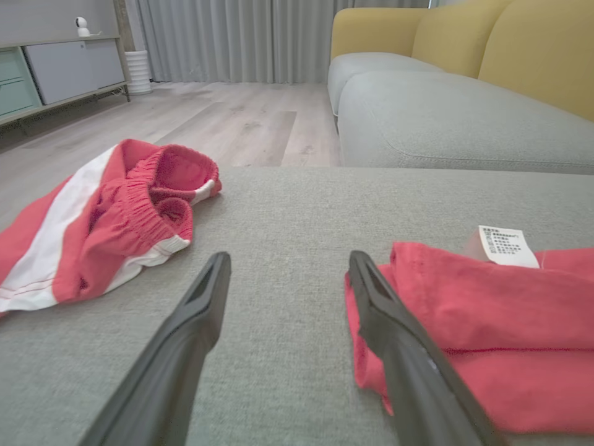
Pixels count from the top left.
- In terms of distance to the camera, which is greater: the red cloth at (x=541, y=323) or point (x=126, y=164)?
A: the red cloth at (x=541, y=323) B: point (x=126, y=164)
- B
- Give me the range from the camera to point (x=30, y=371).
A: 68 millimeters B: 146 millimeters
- B
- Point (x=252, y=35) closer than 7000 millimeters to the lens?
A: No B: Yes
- B
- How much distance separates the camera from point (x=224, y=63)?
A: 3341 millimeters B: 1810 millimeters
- A
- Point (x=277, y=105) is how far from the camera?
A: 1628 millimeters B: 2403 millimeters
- B
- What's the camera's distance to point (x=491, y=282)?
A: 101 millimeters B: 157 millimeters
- B
